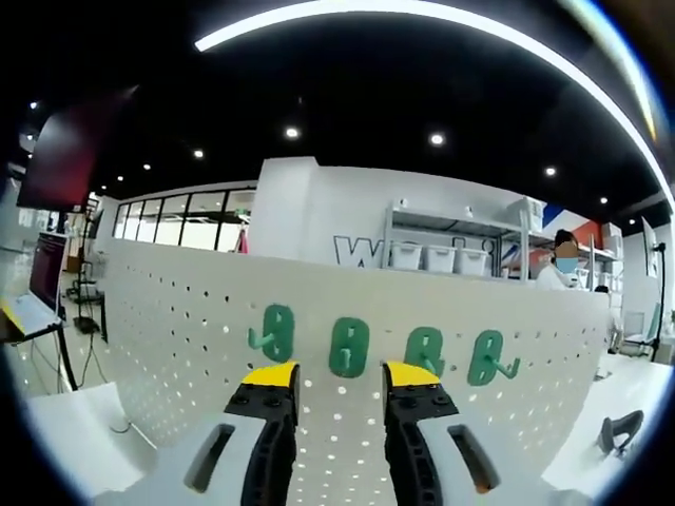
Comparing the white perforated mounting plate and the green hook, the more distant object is the white perforated mounting plate.
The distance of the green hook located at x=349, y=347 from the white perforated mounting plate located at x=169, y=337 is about 19.3 centimetres.
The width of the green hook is 2.5 centimetres.
